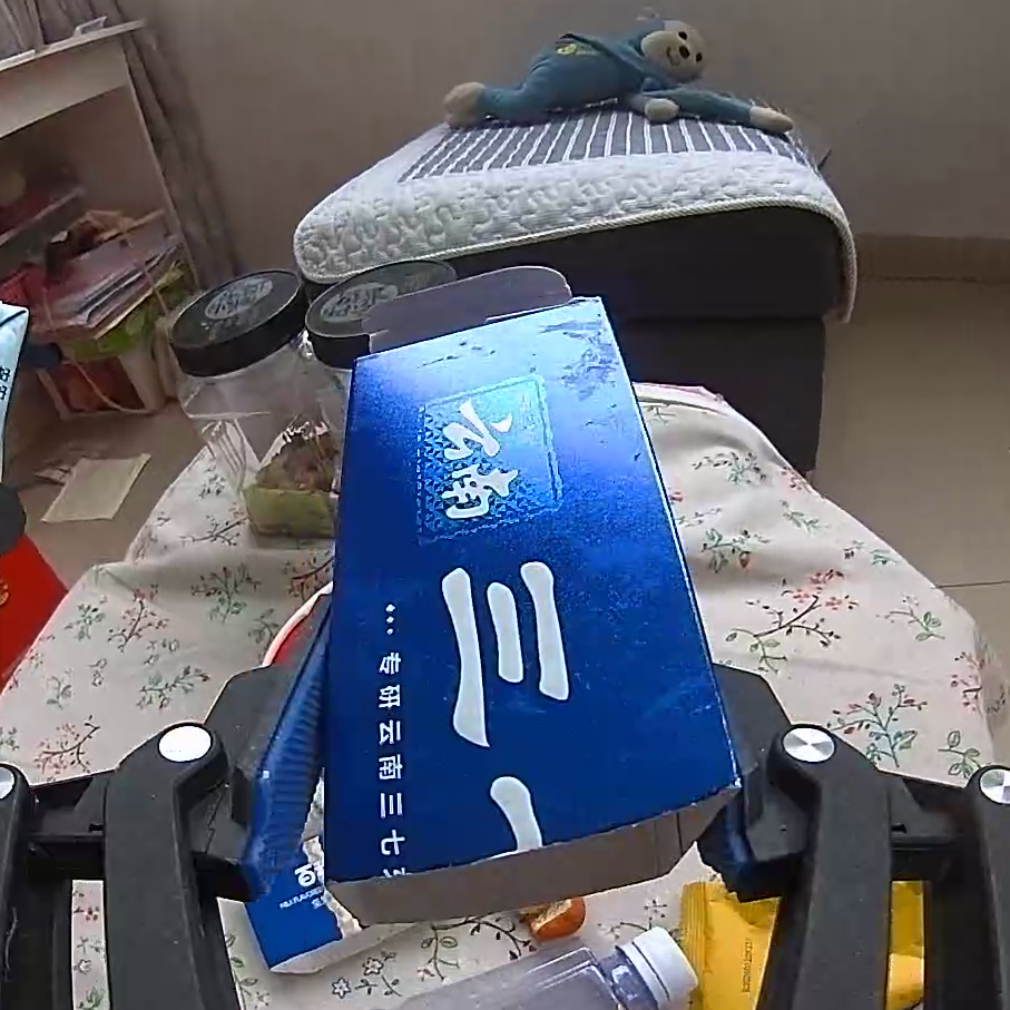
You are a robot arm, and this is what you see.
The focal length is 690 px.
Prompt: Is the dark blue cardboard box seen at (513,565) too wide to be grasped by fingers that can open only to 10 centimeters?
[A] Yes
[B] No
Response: [B]

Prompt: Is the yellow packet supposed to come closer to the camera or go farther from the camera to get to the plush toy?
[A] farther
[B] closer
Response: [A]

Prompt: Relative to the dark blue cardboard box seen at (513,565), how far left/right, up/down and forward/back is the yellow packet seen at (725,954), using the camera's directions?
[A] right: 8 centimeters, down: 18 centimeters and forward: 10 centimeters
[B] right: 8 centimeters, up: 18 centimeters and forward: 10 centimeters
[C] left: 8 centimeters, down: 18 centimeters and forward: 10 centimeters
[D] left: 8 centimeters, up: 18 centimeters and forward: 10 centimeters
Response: [A]

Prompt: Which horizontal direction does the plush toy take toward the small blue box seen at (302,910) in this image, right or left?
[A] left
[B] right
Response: [A]

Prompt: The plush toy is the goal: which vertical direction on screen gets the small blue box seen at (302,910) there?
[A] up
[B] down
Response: [A]

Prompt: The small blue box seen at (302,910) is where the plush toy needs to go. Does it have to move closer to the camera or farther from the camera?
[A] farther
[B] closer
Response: [B]

